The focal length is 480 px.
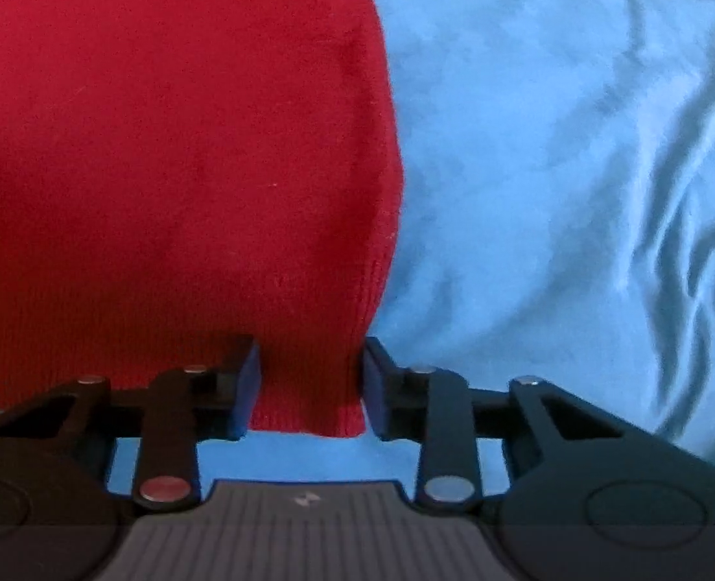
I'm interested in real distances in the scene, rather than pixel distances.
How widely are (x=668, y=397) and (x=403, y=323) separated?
10.7 cm

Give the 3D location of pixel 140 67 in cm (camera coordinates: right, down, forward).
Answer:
(-9.0, -9.3, 17.1)

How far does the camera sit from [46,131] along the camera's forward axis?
166 mm

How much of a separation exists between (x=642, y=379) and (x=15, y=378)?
0.219 m

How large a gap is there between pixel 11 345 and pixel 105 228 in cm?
5.5

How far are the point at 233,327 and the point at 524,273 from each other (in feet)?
0.317

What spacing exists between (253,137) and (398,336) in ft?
0.279

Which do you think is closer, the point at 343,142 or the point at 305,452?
the point at 305,452

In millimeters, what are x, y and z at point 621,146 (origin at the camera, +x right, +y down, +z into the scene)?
(109, -55, 169)

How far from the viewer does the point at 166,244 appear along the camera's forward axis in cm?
14.5

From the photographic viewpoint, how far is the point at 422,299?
156 millimetres

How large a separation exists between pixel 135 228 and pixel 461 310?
0.110m

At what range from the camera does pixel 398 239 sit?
16.0 cm

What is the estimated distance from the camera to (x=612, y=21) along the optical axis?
0.600 ft

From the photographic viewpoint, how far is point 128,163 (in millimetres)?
152

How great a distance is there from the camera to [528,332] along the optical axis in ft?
0.503

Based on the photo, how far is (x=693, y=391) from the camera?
0.494ft

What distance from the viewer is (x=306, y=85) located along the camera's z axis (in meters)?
0.171

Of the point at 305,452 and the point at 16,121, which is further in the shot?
the point at 16,121

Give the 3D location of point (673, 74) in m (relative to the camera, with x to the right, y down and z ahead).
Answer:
(0.155, -0.097, 0.177)

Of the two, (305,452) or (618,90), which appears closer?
(305,452)
